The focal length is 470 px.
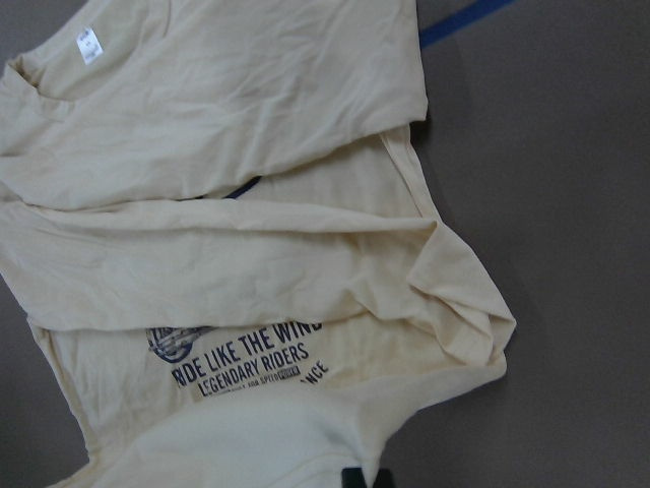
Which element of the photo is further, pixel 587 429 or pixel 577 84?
pixel 587 429

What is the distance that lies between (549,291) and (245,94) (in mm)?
244

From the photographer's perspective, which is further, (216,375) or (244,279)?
(216,375)

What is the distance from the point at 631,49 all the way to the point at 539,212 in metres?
0.10

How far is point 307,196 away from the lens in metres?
0.33

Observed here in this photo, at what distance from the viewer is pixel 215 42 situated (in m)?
0.34

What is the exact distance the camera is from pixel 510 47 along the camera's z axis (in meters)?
0.28

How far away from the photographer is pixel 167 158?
0.37 metres

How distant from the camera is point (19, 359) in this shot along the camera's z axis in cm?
48.2

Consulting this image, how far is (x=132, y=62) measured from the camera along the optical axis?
36.8 cm

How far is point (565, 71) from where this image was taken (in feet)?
0.88

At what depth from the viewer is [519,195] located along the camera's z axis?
0.28 m

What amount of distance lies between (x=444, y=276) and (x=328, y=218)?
0.289ft

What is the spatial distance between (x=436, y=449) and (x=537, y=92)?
0.24 meters

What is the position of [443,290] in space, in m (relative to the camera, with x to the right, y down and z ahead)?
(0.073, 0.030, 0.295)

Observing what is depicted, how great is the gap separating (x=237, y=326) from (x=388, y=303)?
126 millimetres

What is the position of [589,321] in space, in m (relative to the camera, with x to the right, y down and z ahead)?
(0.157, 0.047, 0.280)

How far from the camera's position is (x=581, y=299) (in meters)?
0.28

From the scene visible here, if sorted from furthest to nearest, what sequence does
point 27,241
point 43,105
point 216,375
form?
1. point 27,241
2. point 43,105
3. point 216,375

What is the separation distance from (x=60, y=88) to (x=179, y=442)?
0.33 m

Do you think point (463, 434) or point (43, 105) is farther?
point (43, 105)

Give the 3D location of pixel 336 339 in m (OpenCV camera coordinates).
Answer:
(0.008, 0.070, 0.341)

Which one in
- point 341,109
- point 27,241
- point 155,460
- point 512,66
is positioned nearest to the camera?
point 155,460
